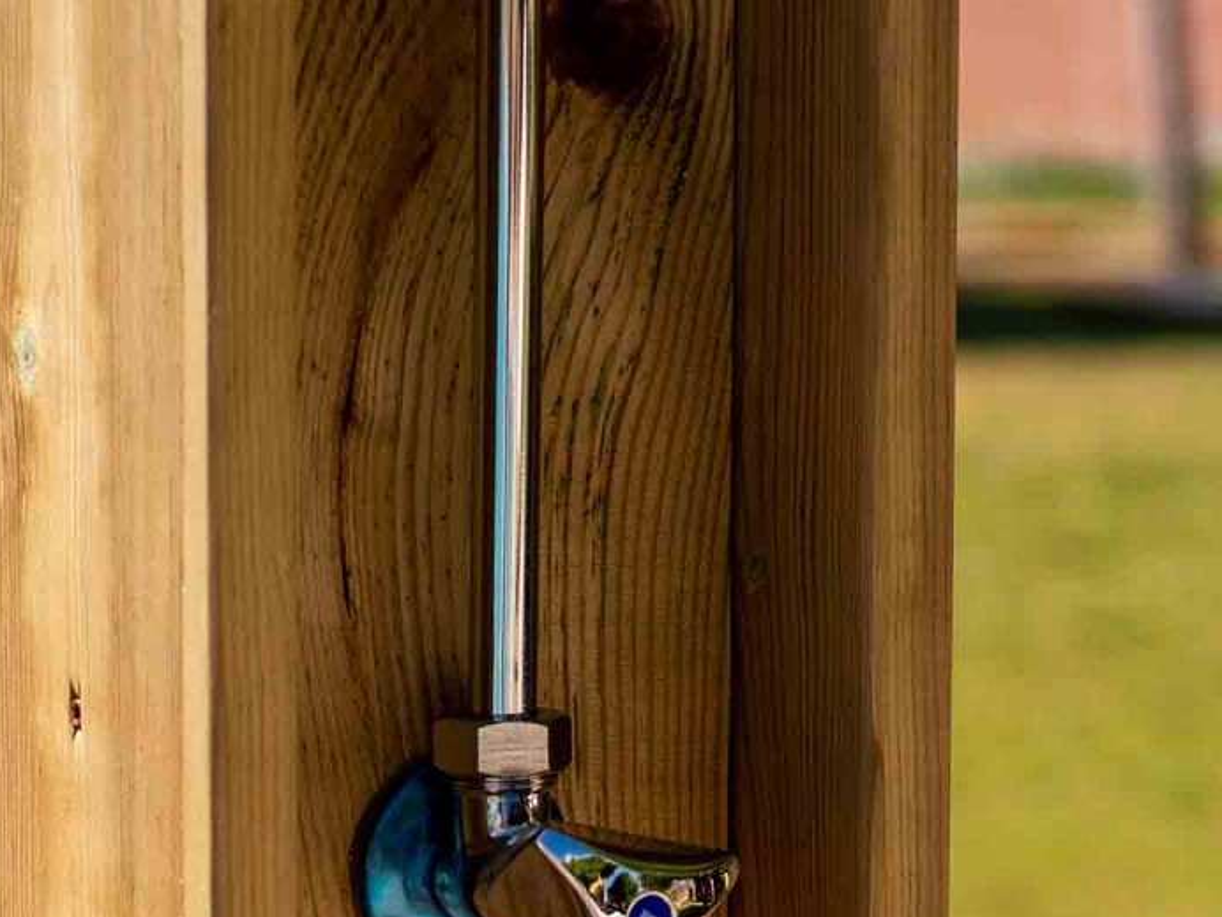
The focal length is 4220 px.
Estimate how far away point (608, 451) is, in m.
0.96
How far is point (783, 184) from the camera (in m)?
0.95
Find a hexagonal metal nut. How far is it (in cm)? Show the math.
Pixel: (504, 746)
Edge pixels: (433, 750), (573, 742)
Apparent span = sqrt((573 - 433)**2 + (750 - 742)**2) = 140 px
Real span ~ 3.0 cm
Distance = focal length * real span / apparent span = 4220 * 3.0 / 140 = 90.4 cm
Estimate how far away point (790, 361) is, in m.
0.95
